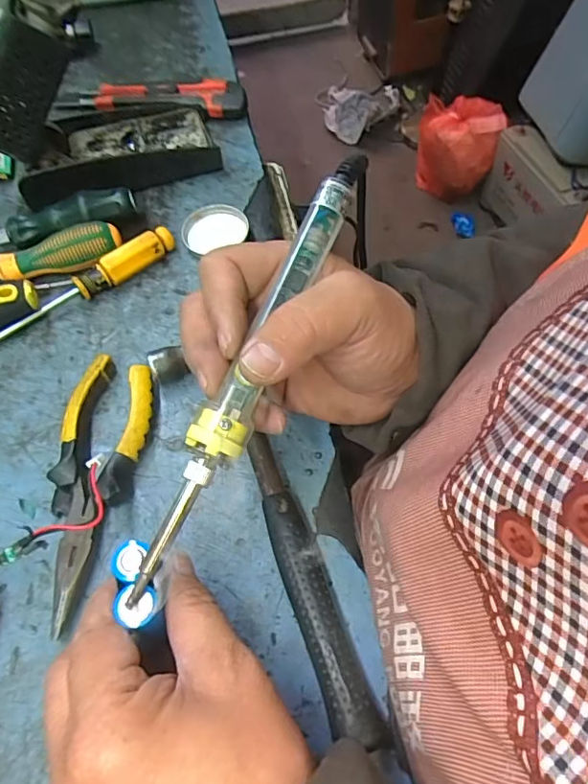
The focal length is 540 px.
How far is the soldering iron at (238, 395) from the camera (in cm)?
24.7
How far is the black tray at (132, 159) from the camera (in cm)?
45.1
